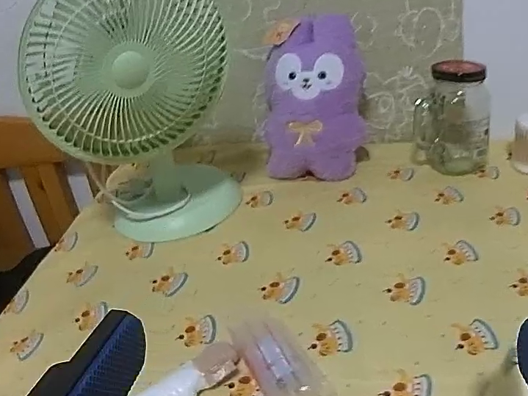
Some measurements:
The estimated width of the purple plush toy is 12.2 centimeters.
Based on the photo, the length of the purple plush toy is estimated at 22.1 centimeters.
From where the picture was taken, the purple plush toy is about 57.8 centimeters away.
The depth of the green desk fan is 36.6 centimeters.
